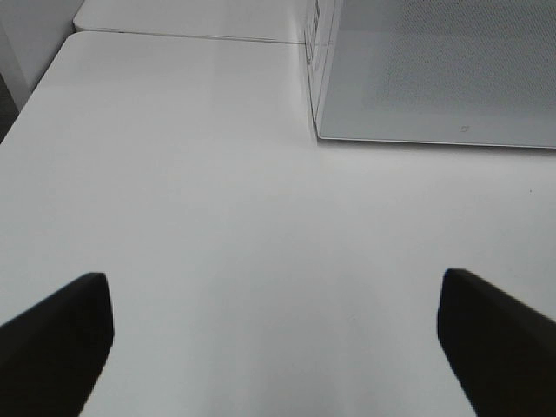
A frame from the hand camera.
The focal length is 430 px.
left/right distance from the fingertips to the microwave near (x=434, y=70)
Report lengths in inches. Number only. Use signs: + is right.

+6.5

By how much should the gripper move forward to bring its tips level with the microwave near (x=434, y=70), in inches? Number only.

13.7

